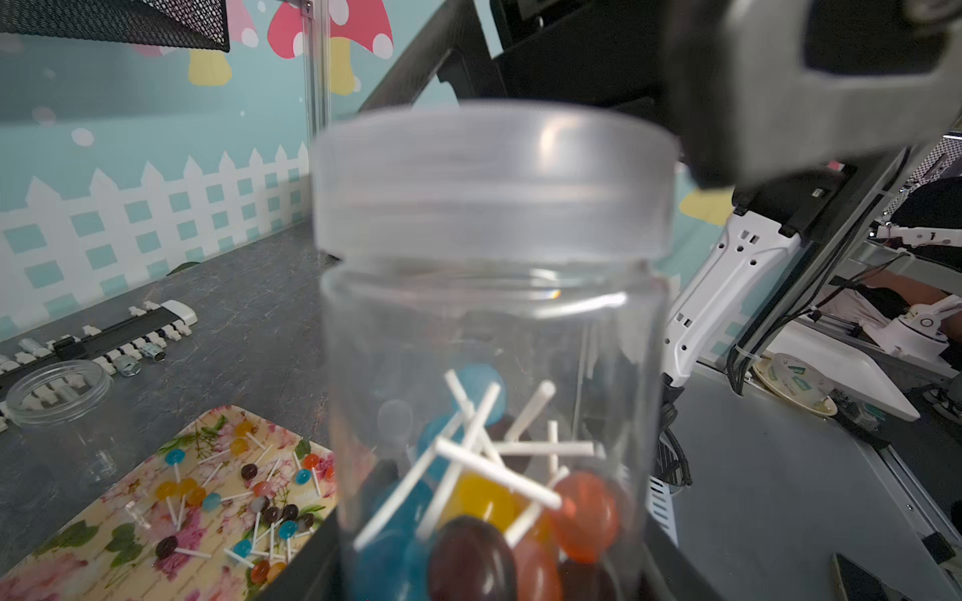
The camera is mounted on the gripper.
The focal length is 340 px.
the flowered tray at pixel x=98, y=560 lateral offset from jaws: Left: 32cm.
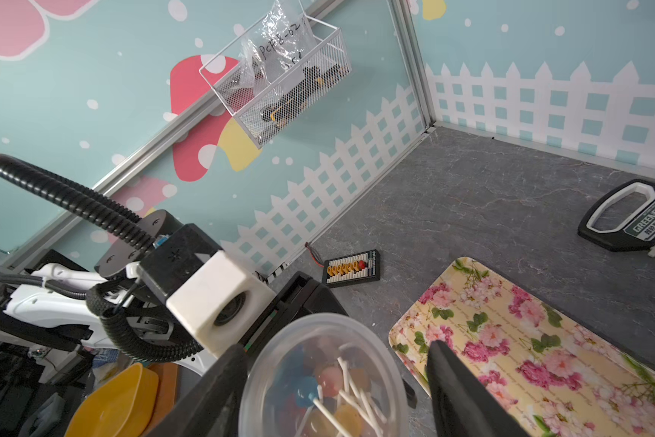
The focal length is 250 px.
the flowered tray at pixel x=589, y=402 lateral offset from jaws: Right: 31cm.
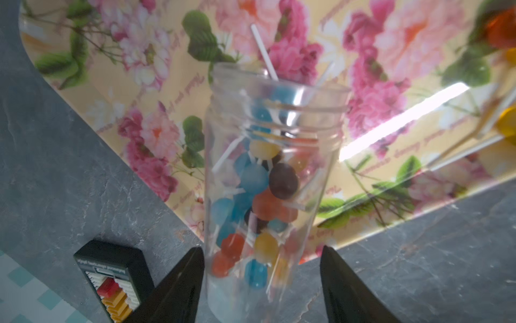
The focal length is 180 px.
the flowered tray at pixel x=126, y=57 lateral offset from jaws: Left: 8cm.
